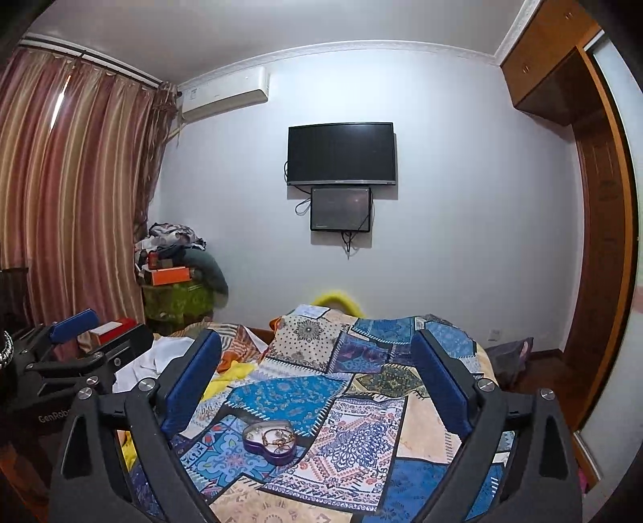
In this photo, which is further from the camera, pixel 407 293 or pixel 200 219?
pixel 200 219

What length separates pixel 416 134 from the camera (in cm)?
144.2

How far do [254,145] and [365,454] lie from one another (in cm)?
197.8

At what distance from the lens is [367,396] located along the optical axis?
1.711ft

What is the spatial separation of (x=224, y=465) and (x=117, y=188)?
2052 millimetres

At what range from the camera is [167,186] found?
6.554 ft

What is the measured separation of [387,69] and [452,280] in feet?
5.427

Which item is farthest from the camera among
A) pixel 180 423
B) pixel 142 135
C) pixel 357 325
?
pixel 142 135

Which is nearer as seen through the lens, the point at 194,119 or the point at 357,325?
the point at 357,325

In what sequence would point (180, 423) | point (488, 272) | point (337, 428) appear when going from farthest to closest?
point (488, 272), point (337, 428), point (180, 423)

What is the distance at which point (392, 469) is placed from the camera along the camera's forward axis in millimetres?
274

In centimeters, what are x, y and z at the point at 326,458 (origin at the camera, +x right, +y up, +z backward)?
(2.1, -30.9, -31.2)

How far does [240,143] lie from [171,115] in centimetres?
96.8

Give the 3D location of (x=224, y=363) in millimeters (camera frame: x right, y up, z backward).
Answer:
(-410, -446, -1035)

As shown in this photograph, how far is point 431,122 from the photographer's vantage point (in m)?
1.397

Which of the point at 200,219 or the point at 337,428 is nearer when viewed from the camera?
the point at 337,428

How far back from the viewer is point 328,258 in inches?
67.81

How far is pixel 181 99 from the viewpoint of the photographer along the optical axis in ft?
5.971

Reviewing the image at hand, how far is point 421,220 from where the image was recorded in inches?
59.92

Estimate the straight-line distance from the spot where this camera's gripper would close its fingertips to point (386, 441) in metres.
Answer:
0.371

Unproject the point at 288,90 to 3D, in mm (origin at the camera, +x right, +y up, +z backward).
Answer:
(-198, 1394, -1613)

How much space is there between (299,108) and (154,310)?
1895 mm

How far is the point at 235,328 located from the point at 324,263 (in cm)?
77.4

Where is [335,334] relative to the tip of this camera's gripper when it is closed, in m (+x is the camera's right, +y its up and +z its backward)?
(0.081, -0.214, -0.752)

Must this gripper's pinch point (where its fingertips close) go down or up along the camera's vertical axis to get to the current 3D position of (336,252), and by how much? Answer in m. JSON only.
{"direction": "up", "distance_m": 0.131}

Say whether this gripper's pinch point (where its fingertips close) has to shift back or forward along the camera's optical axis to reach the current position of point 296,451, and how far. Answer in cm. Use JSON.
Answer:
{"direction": "forward", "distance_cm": 23.0}

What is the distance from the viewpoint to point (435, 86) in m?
1.330
